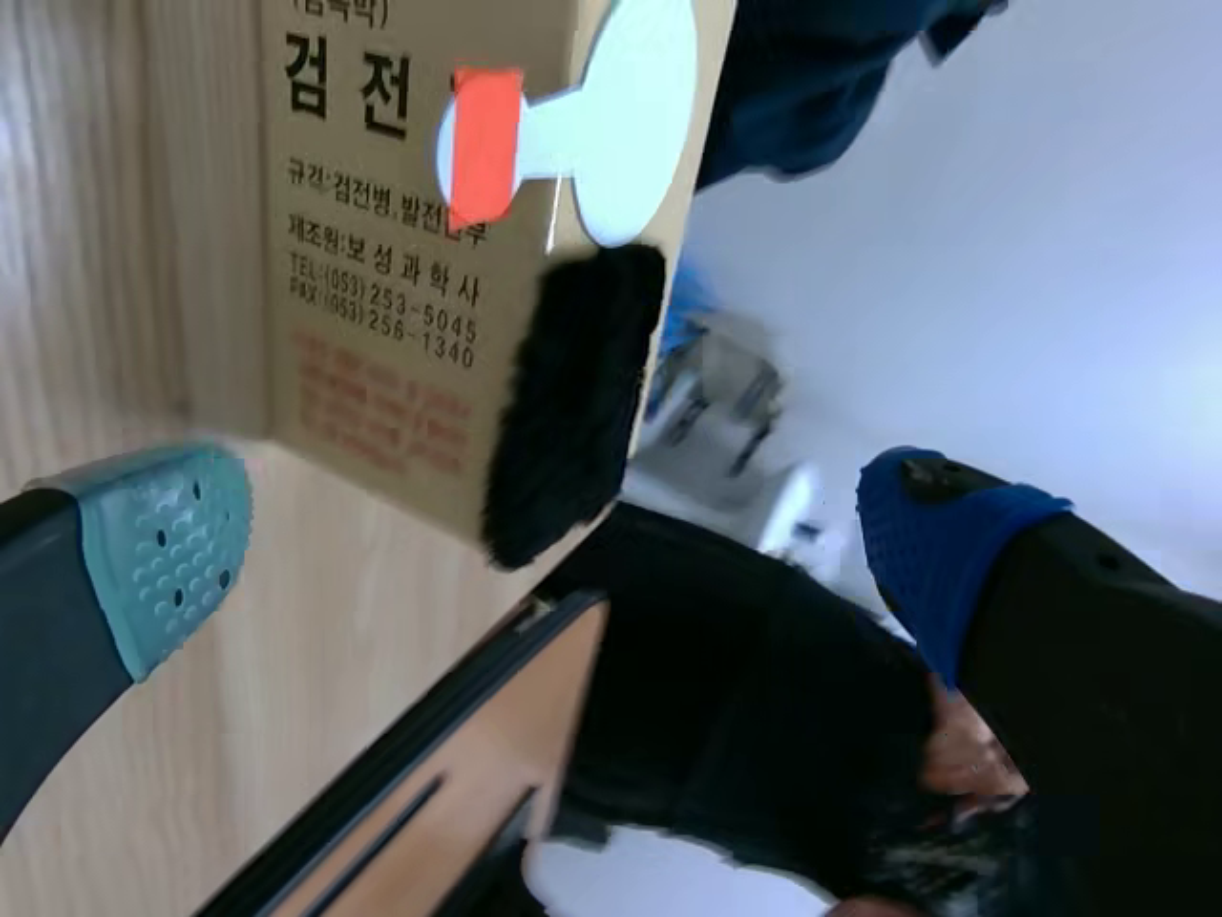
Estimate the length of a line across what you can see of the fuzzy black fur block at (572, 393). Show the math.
Actual span ≈ 9.9 cm
Opposite edges: (536, 556), (606, 249)
Span in the image = √((606 - 536)² + (556 - 249)²) = 315 px
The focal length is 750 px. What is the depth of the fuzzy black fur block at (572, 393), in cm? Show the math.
Distance = focal length · actual span / span in the image = 750 · 9.9 / 315 = 23.6 cm
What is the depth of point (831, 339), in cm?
184.7
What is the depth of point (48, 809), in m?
0.260
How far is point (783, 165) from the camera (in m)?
0.635
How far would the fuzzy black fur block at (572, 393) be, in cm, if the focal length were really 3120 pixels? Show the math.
Distance = focal length · actual span / span in the image = 3120 · 9.9 / 315 = 98.1 cm
